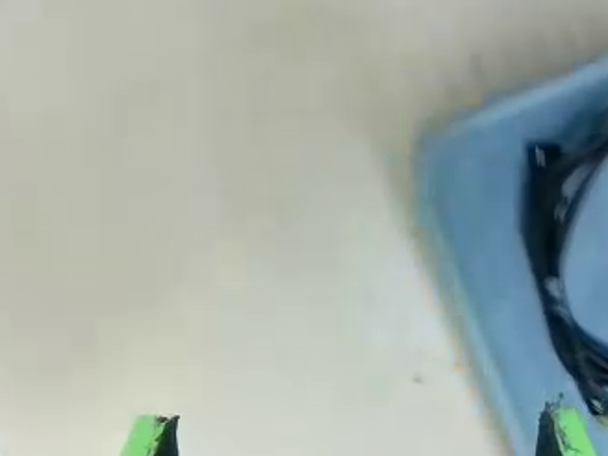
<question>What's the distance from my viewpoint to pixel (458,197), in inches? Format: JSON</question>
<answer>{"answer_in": 13.1}</answer>
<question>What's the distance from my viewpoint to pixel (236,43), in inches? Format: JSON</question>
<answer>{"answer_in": 12.8}</answer>
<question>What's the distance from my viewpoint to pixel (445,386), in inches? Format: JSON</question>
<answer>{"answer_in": 14.2}</answer>
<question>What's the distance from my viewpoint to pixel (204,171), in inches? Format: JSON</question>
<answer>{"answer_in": 13.4}</answer>
